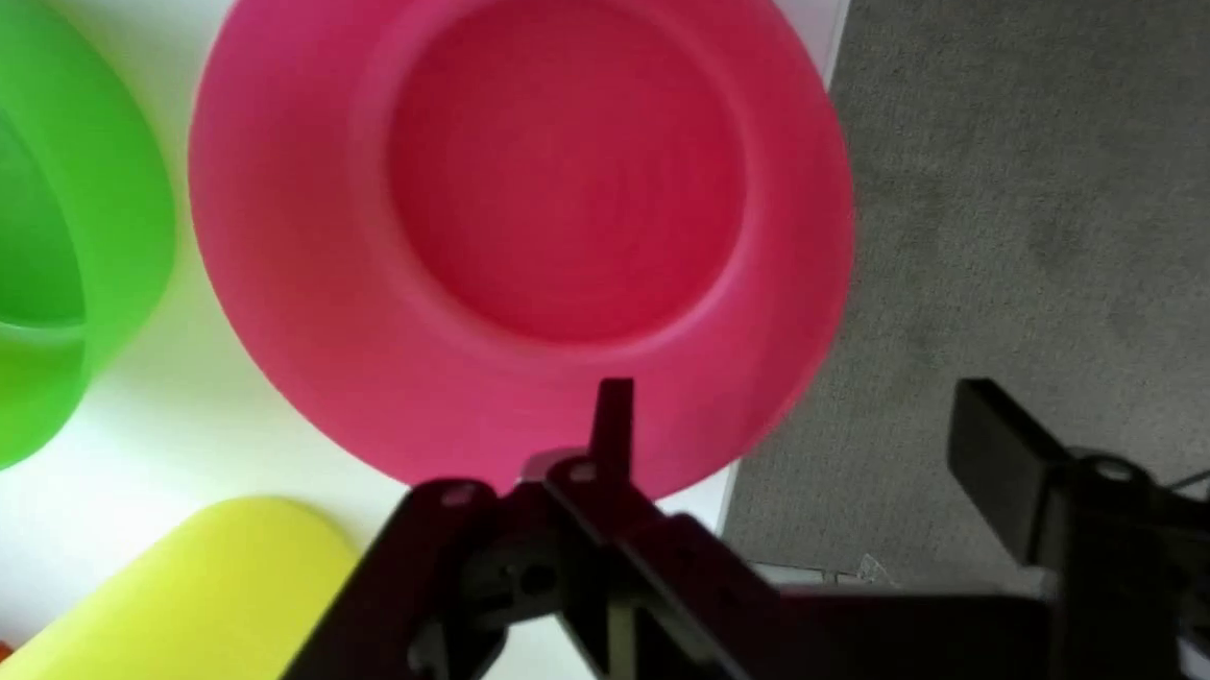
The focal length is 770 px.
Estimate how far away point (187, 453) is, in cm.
22.0
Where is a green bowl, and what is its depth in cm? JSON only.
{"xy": [105, 213], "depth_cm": 15.7}
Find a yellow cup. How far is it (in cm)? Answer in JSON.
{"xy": [199, 605], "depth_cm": 18.1}
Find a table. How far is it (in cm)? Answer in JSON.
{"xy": [172, 437], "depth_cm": 21.8}
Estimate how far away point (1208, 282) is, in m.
0.959
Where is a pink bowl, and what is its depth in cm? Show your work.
Pixel: (567, 172)
Opposite edges: (194, 220), (851, 220)
Apparent span = 851 - 194 = 657 px
True span ≈ 14.6 cm
Distance = focal length × true span / apparent span = 770 × 14.6 / 657 = 17.1 cm
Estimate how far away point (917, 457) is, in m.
1.089
